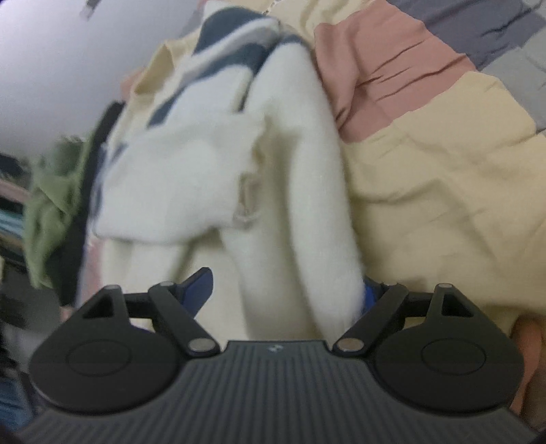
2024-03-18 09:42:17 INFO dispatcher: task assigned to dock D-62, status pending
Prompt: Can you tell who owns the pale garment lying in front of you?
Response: No, I can't tell from the photo who owns it.

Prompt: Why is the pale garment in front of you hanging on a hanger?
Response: It isn't on a hanger; it's lying on the fabric beneath it.

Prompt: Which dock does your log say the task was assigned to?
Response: Dock D-62.

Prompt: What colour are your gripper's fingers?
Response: They are black.

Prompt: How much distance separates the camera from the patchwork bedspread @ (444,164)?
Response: 5.1 in

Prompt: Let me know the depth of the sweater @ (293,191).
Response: 5.5 in

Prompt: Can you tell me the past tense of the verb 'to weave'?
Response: The usual past tense of 'to weave' is 'wove'.

